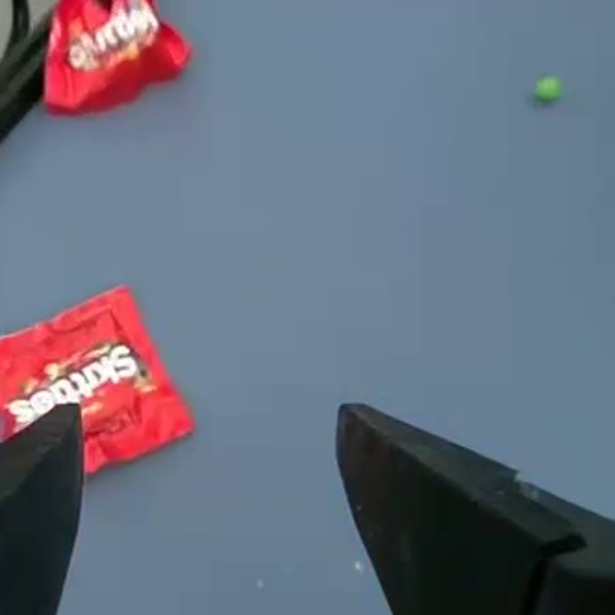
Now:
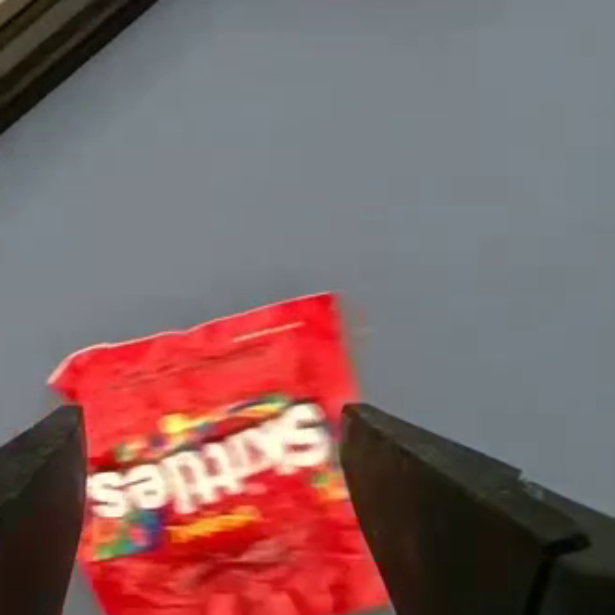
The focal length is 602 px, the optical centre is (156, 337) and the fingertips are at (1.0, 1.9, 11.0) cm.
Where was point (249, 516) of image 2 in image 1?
[99, 406]
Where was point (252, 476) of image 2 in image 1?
[98, 387]
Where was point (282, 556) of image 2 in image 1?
[121, 423]
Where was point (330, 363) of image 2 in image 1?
[130, 324]
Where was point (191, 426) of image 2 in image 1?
[61, 367]
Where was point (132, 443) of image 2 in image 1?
[31, 382]
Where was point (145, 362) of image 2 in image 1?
[30, 340]
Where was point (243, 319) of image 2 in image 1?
[80, 309]
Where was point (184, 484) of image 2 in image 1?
[61, 397]
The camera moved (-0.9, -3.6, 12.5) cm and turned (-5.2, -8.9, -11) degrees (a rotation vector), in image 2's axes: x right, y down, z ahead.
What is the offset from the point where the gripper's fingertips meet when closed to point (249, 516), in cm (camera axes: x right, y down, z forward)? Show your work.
Match in image 1: (99, 406)
Lens distortion: small
Without the rotation = (99, 406) rotated by (5.2, 8.9, 11) degrees = (185, 348)
Disparity in y = 348 - 516 = -168 px
Pixels from centre = 348 - 337 = 11 px
Depth = (focal length · move down - pixels from centre · move ahead) / disparity = (602 · (-3.6) - 11 · 12.5) / (-168) = (-2167.2 - 137.5) / (-168) = -2304.7 / (-168) = 13.7 cm
Right of the camera = (x - centre x) · depth / focal length = (249 - 156) · 13.7 / 602 = 2.1 cm
Down from the camera = (y - centre y) · depth / focal length = (516 - 337) · 13.7 / 602 = 4.1 cm
From the fingertips = (right, down, depth) - fingertips = (2.1, 4.1, 13.7) - (1.0, 1.9, 11.0) = (1.1, 2.2, 2.7) cm
Between the fingers? no
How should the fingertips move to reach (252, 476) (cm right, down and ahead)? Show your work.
Match in image 1: (98, 387)
Lens distortion: small
Without the rotation = (98, 387) rotated by (5.2, 8.9, 11) degrees = (188, 329)
Disparity in y = 329 - 476 = -147 px
Pixels from centre = 329 - 337 = -8 px
Depth = (focal length · move down - pixels from centre · move ahead) / disparity = (602 · (-3.6) - (-8) · 12.5) / (-147) = (-2167.2 - (-100)) / (-147) = -2067.2 / (-147) = 14.1 cm
Right of the camera = (x - centre x) · depth / focal length = (252 - 156) · 14.1 / 602 = 2.2 cm
Down from the camera = (y - centre y) · depth / focal length = (476 - 337) · 14.1 / 602 = 3.3 cm
From the fingertips = (right, down, depth) - fingertips = (2.2, 3.3, 14.1) - (1.0, 1.9, 11.0) = (1.2, 1.4, 3.1) cm
Between the fingers? no
